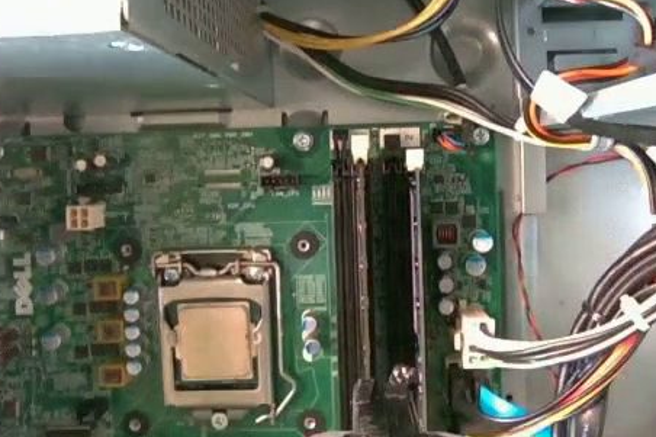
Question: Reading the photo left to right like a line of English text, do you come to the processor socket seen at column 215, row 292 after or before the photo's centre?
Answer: Before

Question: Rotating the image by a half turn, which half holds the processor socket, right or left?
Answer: Right

